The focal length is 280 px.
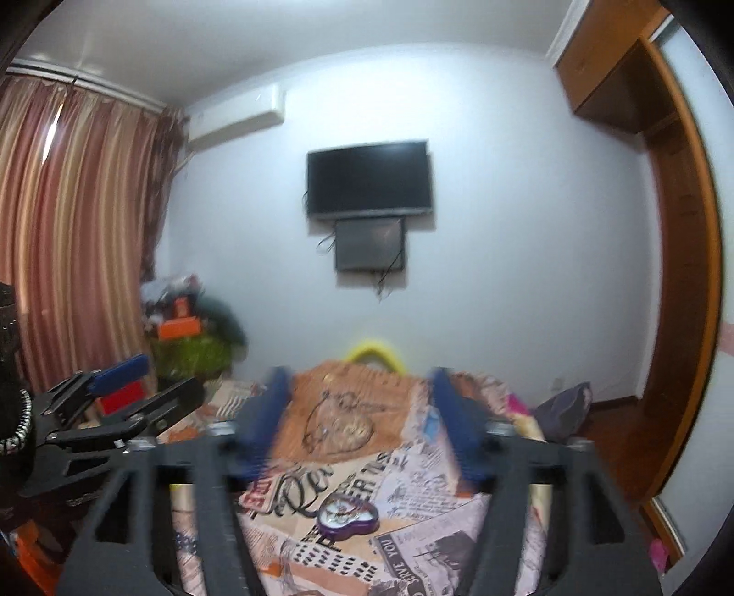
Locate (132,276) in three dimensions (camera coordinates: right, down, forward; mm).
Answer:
(-1588, -187, 1523)

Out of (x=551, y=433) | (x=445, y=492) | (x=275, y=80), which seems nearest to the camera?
(x=445, y=492)

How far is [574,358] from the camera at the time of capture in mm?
1403

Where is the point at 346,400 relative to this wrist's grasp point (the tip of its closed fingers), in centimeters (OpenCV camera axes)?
(-3.8, 26.4, 71.6)

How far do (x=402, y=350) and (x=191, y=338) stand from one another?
1.30 metres

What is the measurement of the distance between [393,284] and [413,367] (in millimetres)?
509

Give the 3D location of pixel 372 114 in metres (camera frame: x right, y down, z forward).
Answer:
(0.094, -1.187, 1.499)

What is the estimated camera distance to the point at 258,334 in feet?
6.10

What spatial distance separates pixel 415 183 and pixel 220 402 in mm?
1486

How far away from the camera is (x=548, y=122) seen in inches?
48.38

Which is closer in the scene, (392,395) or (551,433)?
(392,395)

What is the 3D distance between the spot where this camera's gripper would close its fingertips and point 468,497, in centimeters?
47.6

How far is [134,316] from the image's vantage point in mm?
1498

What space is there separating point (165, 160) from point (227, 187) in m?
0.72

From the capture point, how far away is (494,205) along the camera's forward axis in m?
1.42

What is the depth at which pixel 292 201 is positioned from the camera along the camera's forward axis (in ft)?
5.54

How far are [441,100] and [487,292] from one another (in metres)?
1.24

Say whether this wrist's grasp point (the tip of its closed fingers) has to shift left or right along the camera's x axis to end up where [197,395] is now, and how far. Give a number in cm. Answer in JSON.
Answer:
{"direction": "left", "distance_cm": 8.8}

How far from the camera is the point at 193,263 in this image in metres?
1.92

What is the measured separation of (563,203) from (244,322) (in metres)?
2.24

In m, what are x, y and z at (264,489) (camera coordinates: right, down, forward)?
(-0.183, 0.363, 0.443)

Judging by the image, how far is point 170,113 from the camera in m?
1.57

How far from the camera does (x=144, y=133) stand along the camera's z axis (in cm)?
144.9

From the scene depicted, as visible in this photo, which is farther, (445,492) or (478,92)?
(478,92)

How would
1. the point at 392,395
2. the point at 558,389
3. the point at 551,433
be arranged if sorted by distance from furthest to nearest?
the point at 558,389, the point at 551,433, the point at 392,395

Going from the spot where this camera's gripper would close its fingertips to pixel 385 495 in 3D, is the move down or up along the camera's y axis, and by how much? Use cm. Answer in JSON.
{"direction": "down", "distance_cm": 32.6}

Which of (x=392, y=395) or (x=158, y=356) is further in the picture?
(x=158, y=356)
